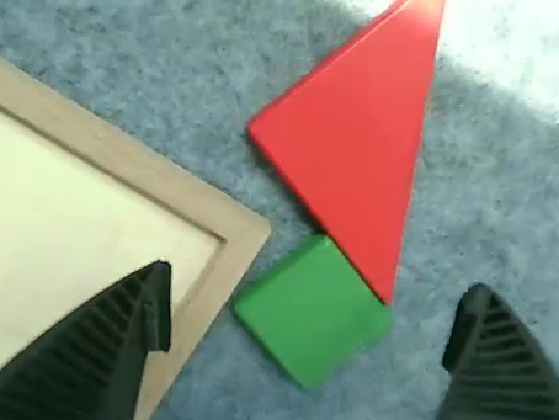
estimated width of the green square: 3.6 cm
camera range to the red triangle: 15.4 cm
distance between the green square at (x=313, y=310) and the red triangle at (x=357, y=123): 5.7 cm
